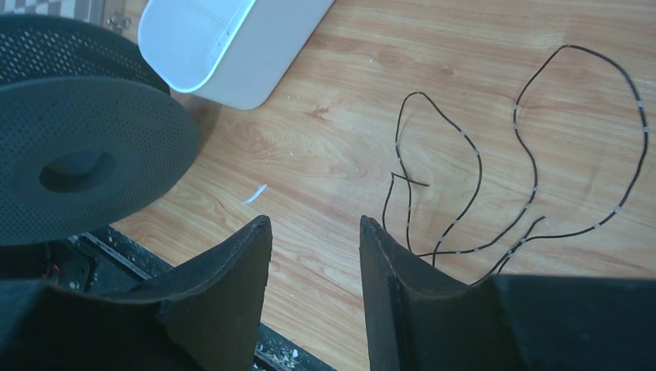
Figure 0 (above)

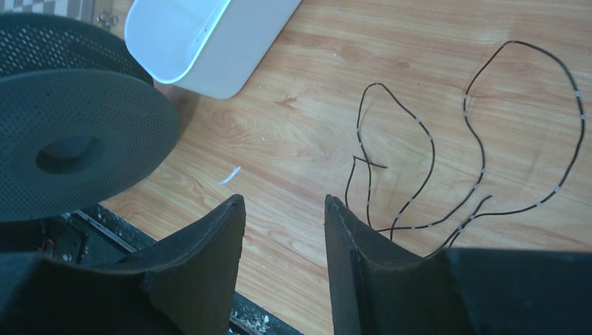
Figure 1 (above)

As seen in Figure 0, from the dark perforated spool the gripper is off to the right.
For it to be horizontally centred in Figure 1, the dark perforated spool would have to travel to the right.
